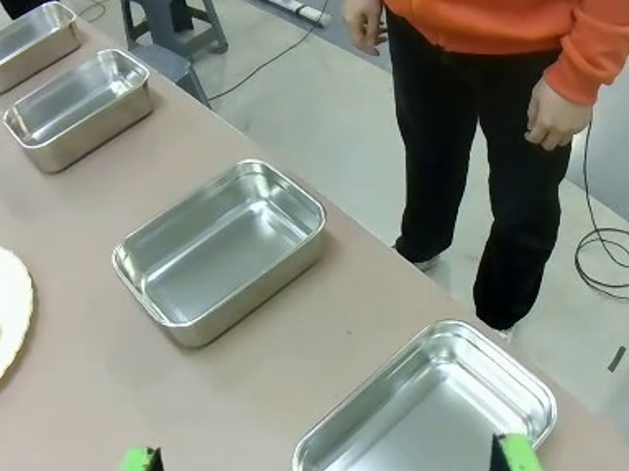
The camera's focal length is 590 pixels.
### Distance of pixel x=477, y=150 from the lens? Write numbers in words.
one hundred eighty-seven centimetres

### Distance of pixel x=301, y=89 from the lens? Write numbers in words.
two hundred fourteen centimetres

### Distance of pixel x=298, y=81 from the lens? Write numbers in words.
two hundred seventeen centimetres

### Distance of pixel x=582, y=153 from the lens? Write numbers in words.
one hundred eighty-one centimetres

